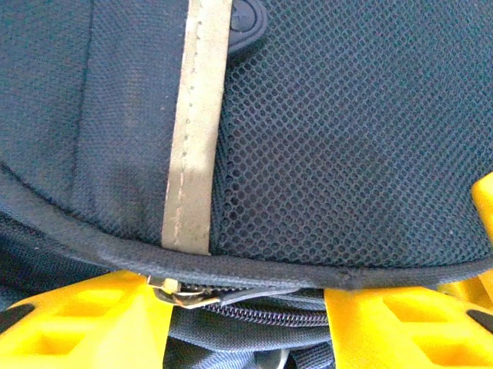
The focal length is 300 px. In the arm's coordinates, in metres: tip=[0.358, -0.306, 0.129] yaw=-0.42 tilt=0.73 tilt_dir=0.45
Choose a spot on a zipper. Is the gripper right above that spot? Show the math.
Zipper: pixel (239, 310)
Going straight down, the gripper lands at: (248, 276)
Gap right in the image ≈ -0.008 m
Gap up in the image ≈ -0.007 m
Image right, in the arm's axes = (cos(yaw), sin(yaw)) = (cos(-0.42), sin(-0.42)) = (0.913, -0.408)
Image up, in the arm's axes = (-sin(yaw), cos(yaw)) = (0.408, 0.913)
Move = gap right × image right + gap up × image up = -0.008 × (0.913, -0.408) + (-0.007) × (0.408, 0.913) = (-0.010, -0.003) m
Goal = tip + move = (0.358, -0.306) + (-0.010, -0.003) = (0.348, -0.309) m
Distance to move = √((-0.010)² + (-0.003)²) = 0.010 m
Lined up (within 0.02 m)? 0.010 < 0.02, so yes
